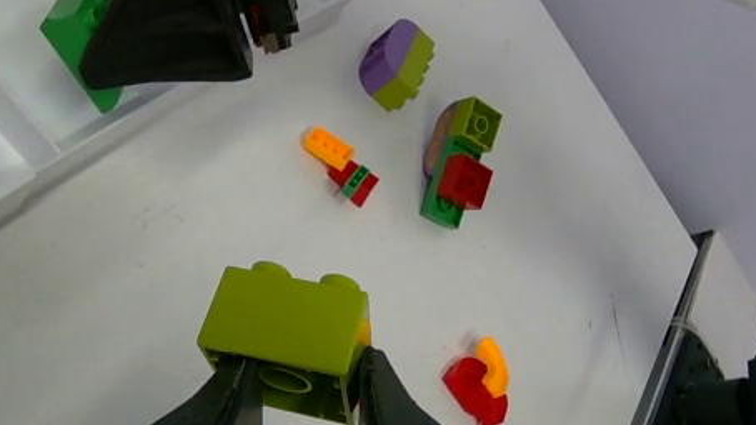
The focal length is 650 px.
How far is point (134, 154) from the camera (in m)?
0.37
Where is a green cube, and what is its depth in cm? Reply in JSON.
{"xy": [300, 327], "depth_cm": 13.1}
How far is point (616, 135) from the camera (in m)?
0.74
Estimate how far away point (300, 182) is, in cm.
43.6
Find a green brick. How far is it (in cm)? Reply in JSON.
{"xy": [79, 10], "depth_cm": 28.4}
